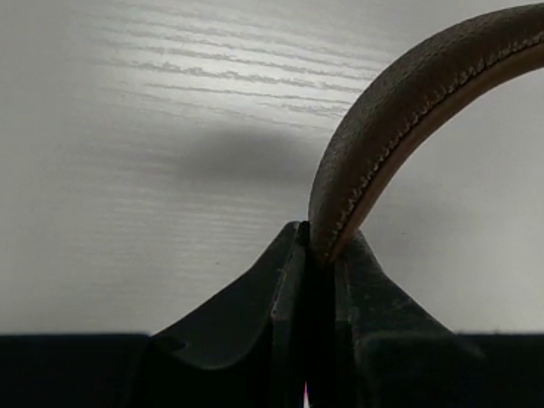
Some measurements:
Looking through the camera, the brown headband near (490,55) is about 11.0 centimeters away.
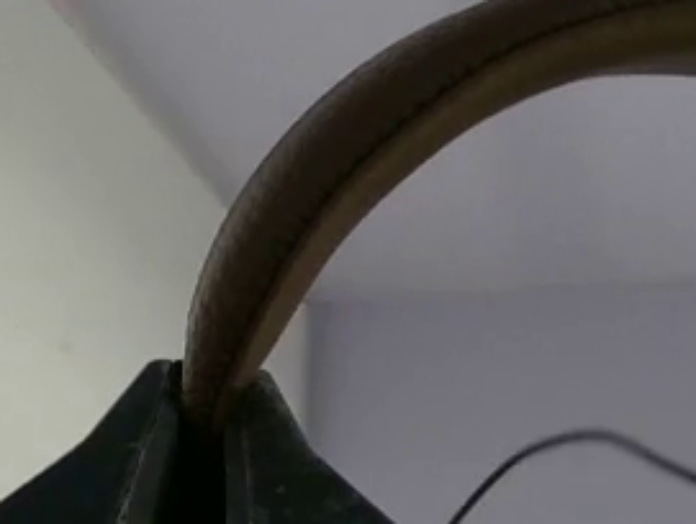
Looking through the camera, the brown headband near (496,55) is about 12.1 centimeters away.
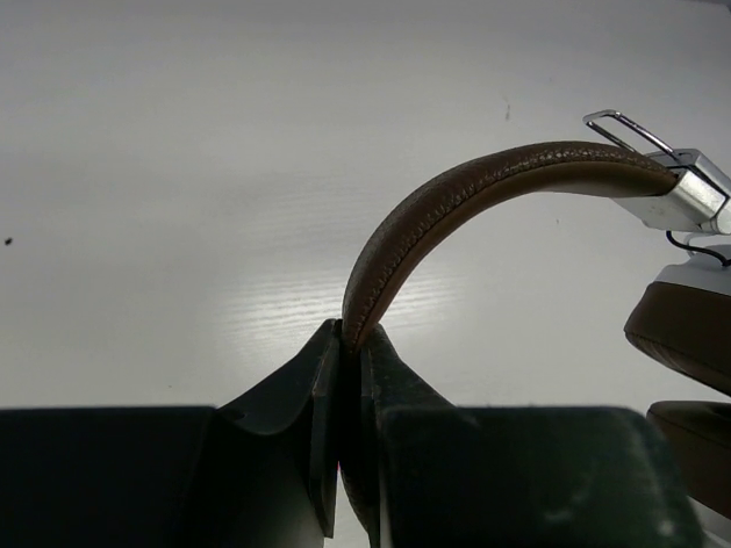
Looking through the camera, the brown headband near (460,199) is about 11.7 centimeters away.
